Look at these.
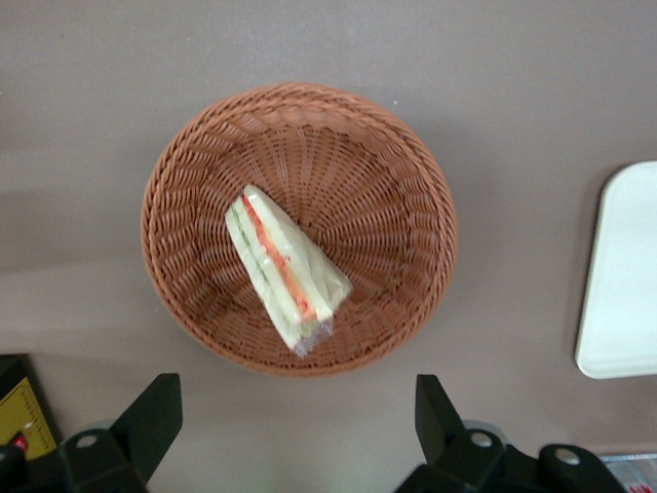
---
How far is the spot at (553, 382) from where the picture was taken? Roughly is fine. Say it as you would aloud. twenty inches
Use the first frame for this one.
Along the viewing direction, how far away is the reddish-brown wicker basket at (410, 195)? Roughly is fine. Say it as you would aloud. fifteen inches
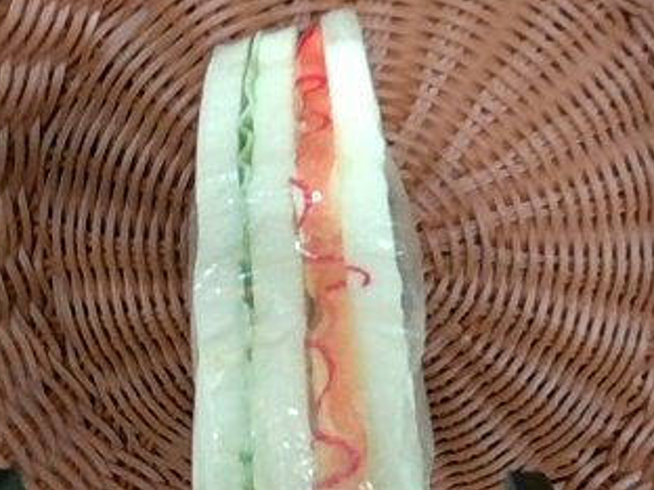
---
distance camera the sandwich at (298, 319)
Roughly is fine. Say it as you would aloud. seven inches
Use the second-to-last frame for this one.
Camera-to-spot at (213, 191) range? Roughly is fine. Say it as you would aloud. fifteen inches
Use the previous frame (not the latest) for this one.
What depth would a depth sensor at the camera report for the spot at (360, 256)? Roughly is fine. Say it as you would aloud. sixteen inches
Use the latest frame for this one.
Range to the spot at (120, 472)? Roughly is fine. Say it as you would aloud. eleven inches
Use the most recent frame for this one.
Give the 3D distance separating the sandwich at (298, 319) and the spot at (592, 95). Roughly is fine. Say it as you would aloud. five inches
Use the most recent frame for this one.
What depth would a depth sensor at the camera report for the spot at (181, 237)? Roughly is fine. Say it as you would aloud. ten inches
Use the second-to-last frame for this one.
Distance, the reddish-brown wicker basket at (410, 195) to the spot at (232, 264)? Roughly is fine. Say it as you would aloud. eight inches
